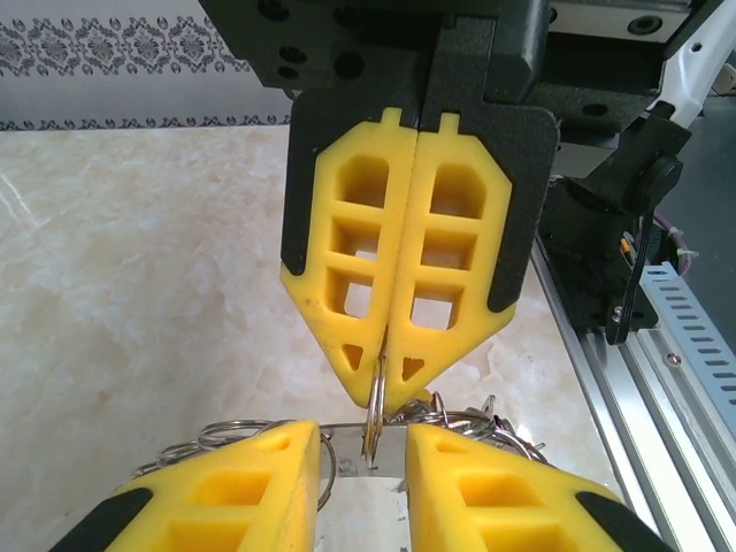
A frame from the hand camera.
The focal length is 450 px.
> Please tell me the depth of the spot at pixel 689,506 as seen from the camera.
283 millimetres.
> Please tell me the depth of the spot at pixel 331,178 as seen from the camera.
93 millimetres.
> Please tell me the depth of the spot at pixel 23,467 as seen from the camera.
300 millimetres.
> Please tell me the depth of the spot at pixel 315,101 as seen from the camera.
91 millimetres.
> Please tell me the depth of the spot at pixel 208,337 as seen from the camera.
370 millimetres.
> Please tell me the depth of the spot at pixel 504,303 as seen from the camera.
92 millimetres.
